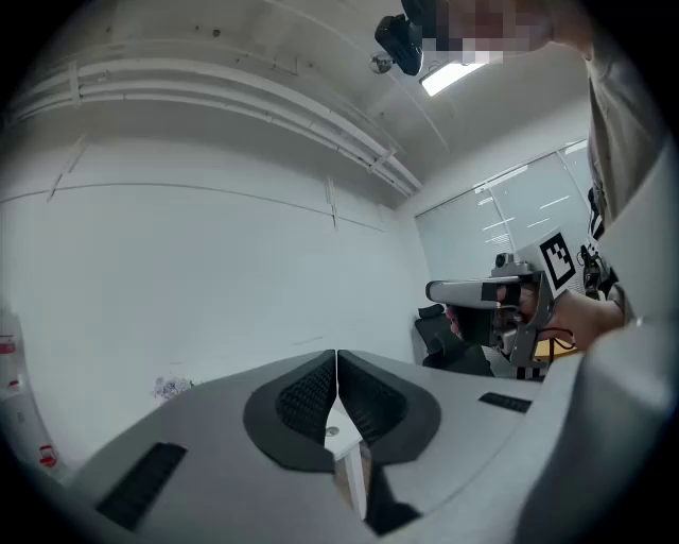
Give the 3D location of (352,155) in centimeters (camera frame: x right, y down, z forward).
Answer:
(13.5, -111.1, 134.1)

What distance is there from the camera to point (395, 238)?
2.056 meters

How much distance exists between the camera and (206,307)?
0.702m

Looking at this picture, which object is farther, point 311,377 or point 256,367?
point 256,367

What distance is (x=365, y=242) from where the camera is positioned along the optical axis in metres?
1.638

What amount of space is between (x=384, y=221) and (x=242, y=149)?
5.726ft

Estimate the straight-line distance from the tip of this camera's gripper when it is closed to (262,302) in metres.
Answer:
0.930

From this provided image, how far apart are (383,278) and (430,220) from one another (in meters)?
1.090

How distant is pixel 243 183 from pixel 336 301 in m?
1.136

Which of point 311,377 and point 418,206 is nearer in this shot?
point 311,377

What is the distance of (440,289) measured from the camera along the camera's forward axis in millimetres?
152

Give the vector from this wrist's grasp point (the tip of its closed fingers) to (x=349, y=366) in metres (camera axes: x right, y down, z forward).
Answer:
(-0.001, 0.007, -0.016)

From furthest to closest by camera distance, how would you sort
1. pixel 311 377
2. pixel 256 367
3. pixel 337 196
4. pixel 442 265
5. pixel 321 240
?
1. pixel 442 265
2. pixel 337 196
3. pixel 321 240
4. pixel 256 367
5. pixel 311 377

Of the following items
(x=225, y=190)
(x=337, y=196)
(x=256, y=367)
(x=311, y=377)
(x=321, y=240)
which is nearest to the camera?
(x=311, y=377)

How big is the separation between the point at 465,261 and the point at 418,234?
71.1 cm

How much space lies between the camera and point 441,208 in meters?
1.786

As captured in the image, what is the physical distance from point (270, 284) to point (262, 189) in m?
0.719

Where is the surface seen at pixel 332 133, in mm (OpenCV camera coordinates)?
(-52, -1182, 1122)

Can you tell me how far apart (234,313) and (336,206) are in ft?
4.155

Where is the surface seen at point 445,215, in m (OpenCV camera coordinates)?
(1.355, -0.715, 1.762)

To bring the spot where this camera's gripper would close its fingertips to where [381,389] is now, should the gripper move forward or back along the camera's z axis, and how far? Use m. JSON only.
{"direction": "back", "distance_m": 0.045}

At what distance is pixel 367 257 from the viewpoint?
159.8cm

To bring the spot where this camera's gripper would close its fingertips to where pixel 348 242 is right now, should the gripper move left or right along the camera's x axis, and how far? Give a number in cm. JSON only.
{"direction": "right", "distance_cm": 8.4}

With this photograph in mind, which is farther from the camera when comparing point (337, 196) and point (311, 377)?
point (337, 196)

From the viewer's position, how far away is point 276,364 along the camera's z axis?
0.259 feet

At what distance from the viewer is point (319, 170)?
151.1cm

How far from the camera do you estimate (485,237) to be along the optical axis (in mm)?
1409
